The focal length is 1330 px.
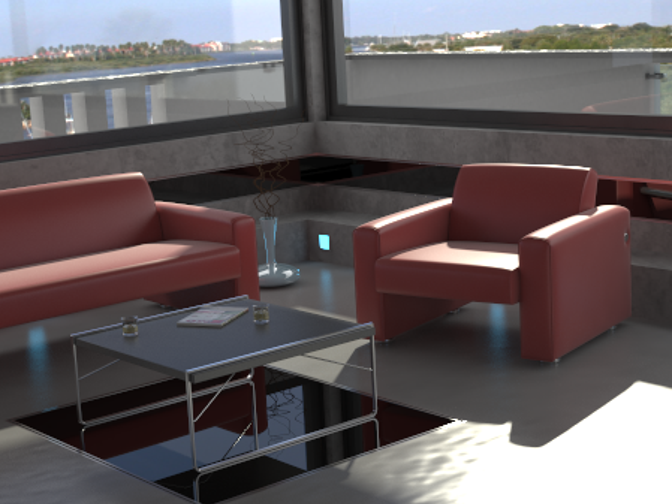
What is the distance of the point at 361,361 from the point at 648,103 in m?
2.49

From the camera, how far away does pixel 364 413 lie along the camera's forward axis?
611 centimetres

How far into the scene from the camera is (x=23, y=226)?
760 cm

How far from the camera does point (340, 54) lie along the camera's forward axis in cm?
1001

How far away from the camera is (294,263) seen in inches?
379

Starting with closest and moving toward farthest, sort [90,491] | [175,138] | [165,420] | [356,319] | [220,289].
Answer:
[90,491] < [165,420] < [356,319] < [220,289] < [175,138]

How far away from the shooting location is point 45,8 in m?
8.65

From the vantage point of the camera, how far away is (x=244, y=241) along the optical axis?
771 centimetres

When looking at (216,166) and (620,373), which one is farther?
(216,166)

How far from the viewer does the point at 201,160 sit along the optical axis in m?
9.42

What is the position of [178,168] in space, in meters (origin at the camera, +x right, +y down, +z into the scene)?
(-1.11, -0.59, 9.31)

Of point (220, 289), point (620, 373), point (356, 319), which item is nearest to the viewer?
point (620, 373)

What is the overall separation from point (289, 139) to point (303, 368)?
338 cm

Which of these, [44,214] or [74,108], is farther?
[74,108]

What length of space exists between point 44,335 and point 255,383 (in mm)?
1802

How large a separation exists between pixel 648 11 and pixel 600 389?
8.81 feet

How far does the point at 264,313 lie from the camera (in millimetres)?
6121

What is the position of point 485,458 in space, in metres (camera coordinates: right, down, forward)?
(0.61, 0.84, 5.45)

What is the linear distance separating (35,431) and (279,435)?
3.78 feet

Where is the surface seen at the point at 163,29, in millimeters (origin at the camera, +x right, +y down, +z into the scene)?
(-1212, -1569, 9274)

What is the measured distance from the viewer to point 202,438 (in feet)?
19.2

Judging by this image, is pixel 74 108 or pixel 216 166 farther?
pixel 216 166

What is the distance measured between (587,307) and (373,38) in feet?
11.5
